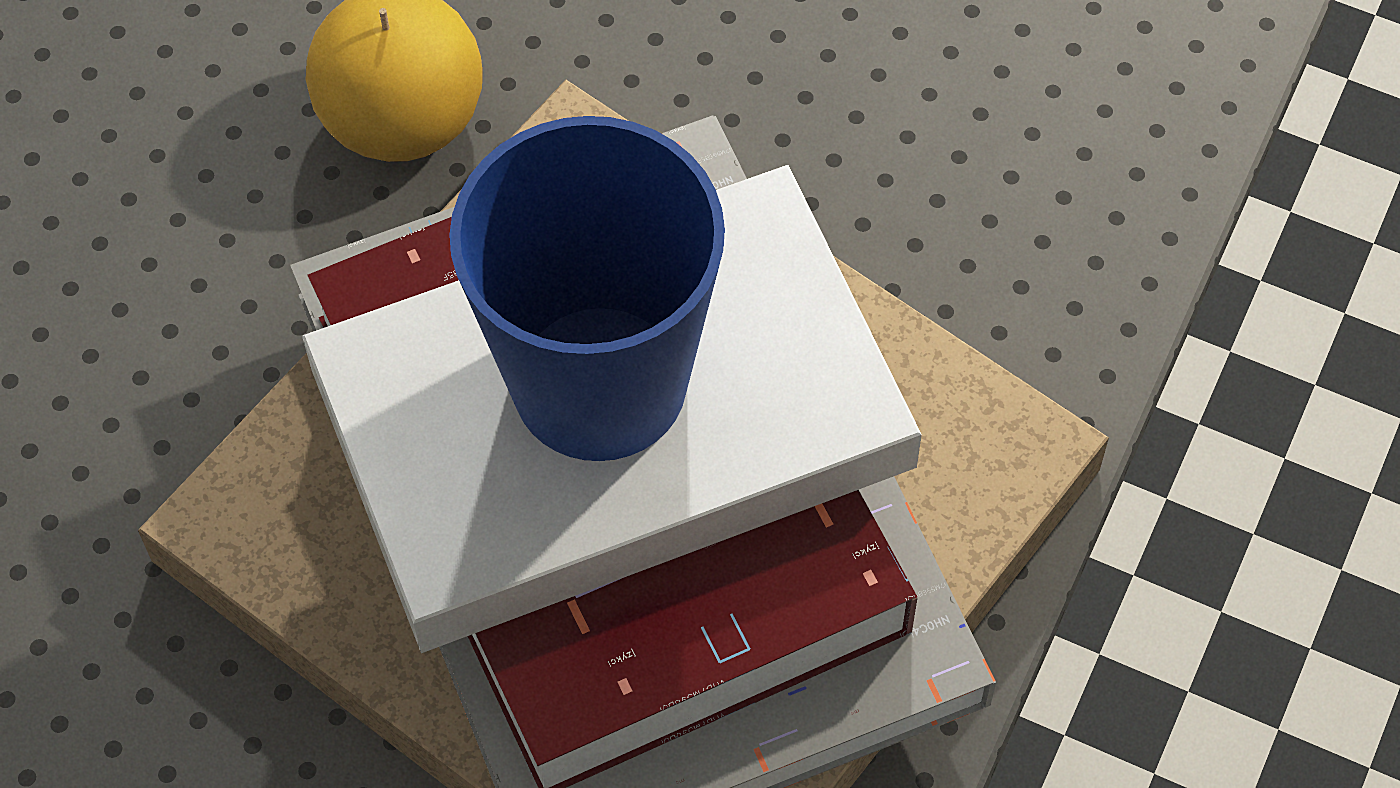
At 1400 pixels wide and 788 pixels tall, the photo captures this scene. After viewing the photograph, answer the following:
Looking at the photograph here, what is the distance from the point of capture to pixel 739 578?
85.4 cm

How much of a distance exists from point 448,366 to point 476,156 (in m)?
0.17

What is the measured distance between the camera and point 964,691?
0.87 m

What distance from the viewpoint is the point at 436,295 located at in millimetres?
872

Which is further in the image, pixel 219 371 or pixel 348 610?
pixel 219 371

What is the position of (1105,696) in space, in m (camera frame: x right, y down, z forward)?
(0.244, 0.182, 1.671)

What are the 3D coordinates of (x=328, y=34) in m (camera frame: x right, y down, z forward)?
(-0.131, -0.127, 0.979)

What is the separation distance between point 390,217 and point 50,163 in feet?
0.42

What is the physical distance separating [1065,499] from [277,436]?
26.5cm

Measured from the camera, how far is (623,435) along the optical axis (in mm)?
827

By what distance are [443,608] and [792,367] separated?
13.2 cm

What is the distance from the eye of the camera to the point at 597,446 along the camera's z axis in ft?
2.73

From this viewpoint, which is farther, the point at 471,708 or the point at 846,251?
the point at 846,251

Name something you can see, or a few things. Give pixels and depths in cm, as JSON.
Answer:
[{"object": "cup", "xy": [590, 275], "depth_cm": 85.0}]

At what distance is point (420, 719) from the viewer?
0.89m

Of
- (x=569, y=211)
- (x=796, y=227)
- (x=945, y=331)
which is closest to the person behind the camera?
(x=569, y=211)

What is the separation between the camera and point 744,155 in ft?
3.33

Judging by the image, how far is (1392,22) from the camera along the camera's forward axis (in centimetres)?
189.2
